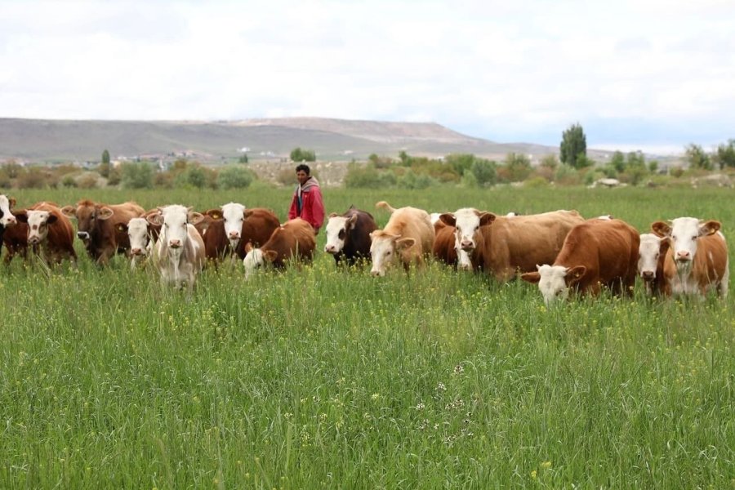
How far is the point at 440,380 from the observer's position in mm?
6445

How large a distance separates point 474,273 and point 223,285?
3883 millimetres

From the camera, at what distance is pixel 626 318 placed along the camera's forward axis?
8.12 meters

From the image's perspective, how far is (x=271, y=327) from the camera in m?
8.06

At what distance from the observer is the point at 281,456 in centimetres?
470

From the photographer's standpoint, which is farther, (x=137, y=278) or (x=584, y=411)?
(x=137, y=278)

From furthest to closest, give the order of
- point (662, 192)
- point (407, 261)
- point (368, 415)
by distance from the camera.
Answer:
point (662, 192), point (407, 261), point (368, 415)

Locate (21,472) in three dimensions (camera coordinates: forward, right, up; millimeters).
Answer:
(4609, -2061, -1355)

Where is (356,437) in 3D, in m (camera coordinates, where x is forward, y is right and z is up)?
(5.42, -0.08, -1.35)

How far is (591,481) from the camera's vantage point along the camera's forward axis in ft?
15.0

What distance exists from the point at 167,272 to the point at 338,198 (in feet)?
72.1

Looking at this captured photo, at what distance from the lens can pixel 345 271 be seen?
1109cm

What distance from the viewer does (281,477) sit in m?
4.52

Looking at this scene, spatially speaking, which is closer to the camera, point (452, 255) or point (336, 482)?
point (336, 482)

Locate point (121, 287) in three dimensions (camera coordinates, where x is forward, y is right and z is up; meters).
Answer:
(9.80, -3.12, -0.54)

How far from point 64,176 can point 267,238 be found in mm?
60046

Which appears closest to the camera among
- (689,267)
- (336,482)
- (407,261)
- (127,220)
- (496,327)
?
(336,482)

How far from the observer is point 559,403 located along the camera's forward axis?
5645 millimetres

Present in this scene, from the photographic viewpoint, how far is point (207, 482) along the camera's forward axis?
14.8ft

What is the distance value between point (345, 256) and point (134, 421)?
24.6ft

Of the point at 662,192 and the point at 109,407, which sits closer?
the point at 109,407

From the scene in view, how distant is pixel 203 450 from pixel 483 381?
239cm

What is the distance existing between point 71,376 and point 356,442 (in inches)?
105
